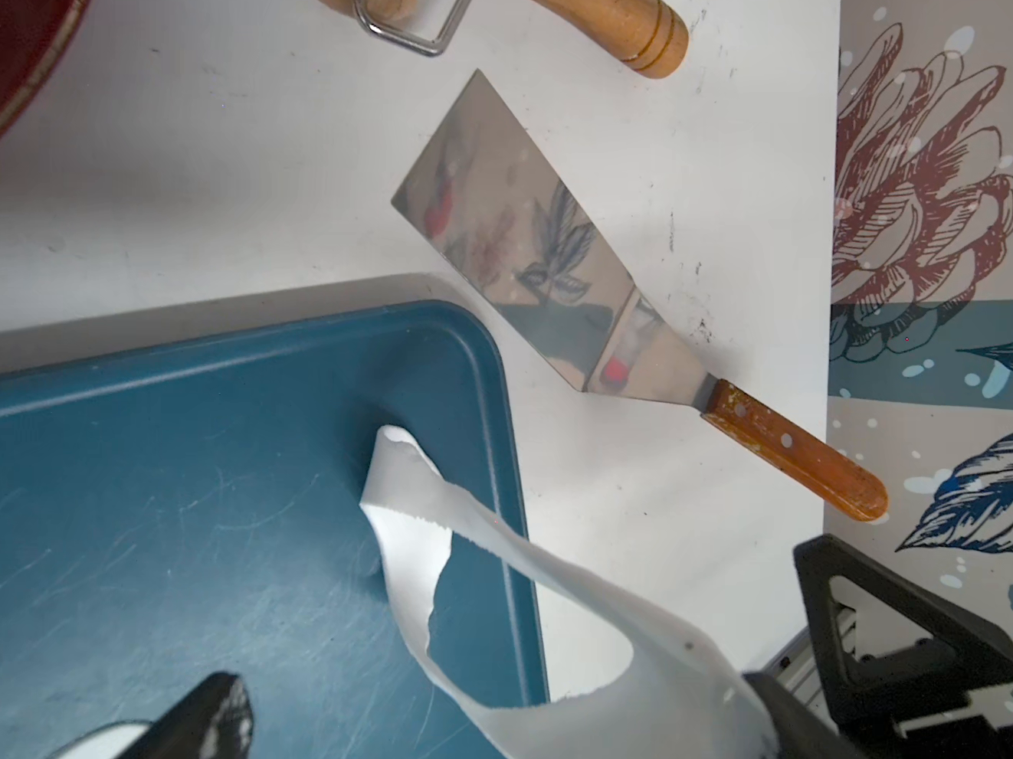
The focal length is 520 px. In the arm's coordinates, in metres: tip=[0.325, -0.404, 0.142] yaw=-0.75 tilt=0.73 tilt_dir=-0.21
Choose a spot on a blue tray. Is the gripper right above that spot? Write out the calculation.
Blue tray: pixel (57, 540)
Spot straight below the gripper: (296, 515)
Offset right in the image ≈ -0.067 m
Offset up in the image ≈ 0.006 m, after correcting for the viewing angle (in raw pixels, the point is below the landing spot)
Image right, in the arm's axes = (cos(yaw), sin(yaw)) = (cos(-0.75), sin(-0.75)) = (0.732, -0.682)
Image up, in the arm's axes = (-sin(yaw), cos(yaw)) = (0.682, 0.732)
Move = offset right × image right + offset up × image up = -0.067 × (0.732, -0.682) + 0.006 × (0.682, 0.732) = (-0.045, 0.050) m
Goal = tip + move = (0.325, -0.404) + (-0.045, 0.050) = (0.280, -0.354) m
Length of the move = √((-0.045)² + 0.050²) = 0.067 m
Lined up (within 0.02 m)? 0.067 ≥ 0.02, so no
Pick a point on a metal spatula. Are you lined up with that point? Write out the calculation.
Metal spatula: pixel (486, 198)
Spot straight below the gripper: (296, 515)
Offset right in the image ≈ 0.090 m
Offset up in the image ≈ 0.118 m
Image right, in the arm's axes = (cos(yaw), sin(yaw)) = (cos(-0.75), sin(-0.75)) = (0.732, -0.682)
Image up, in the arm's axes = (-sin(yaw), cos(yaw)) = (0.682, 0.732)
Move = offset right × image right + offset up × image up = 0.090 × (0.732, -0.682) + 0.118 × (0.682, 0.732) = (0.146, 0.025) m
Goal = tip + move = (0.325, -0.404) + (0.146, 0.025) = (0.471, -0.379) m
Length of the move = √(0.146² + 0.025²) = 0.148 m
Lined up (within 0.02 m)? 0.148 ≥ 0.02, so no
